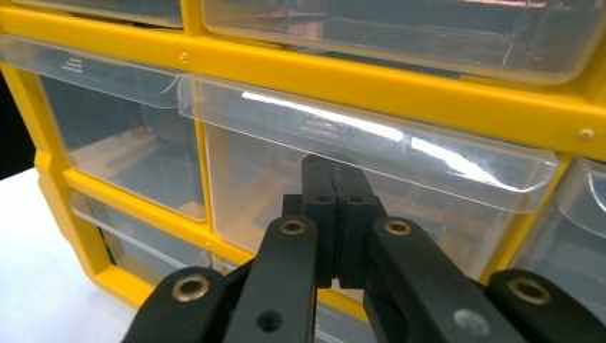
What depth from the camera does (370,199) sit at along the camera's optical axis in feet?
0.276

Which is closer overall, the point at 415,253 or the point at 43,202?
the point at 415,253

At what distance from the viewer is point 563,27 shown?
7.2 cm

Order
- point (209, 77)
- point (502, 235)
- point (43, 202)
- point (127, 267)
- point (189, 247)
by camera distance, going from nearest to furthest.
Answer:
point (502, 235), point (209, 77), point (189, 247), point (127, 267), point (43, 202)

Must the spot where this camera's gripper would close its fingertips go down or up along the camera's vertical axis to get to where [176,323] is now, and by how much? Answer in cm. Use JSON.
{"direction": "down", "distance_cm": 1.8}

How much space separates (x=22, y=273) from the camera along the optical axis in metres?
0.275

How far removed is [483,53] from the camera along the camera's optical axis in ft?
0.264

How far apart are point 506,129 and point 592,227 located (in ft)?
0.102

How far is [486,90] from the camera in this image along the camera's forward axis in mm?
80

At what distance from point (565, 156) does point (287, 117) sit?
0.078 m

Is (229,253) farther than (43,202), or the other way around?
(43,202)

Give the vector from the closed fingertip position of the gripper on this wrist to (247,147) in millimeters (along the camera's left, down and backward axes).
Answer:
(29, -15, -3)

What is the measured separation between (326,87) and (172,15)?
0.068m

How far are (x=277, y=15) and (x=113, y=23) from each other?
0.265 ft

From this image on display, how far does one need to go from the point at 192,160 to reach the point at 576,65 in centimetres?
14.2

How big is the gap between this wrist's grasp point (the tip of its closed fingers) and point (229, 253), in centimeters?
7.6

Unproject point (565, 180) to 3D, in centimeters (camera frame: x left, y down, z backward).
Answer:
(-7.0, 0.3, -8.2)

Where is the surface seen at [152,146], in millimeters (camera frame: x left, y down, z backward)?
(77, -13, -159)

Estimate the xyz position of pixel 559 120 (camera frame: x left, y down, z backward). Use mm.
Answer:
(-63, -12, -75)

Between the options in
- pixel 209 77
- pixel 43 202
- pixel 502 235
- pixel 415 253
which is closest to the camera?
pixel 415 253

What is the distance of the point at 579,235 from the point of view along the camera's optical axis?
3.52 inches

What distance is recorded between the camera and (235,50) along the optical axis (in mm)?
105

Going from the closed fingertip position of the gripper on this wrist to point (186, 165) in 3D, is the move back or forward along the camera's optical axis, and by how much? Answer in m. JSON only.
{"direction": "forward", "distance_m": 0.040}

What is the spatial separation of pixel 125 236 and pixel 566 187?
0.216 metres

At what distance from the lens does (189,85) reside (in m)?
0.117

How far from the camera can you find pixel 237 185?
5.20 inches

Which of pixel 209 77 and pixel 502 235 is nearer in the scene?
pixel 502 235
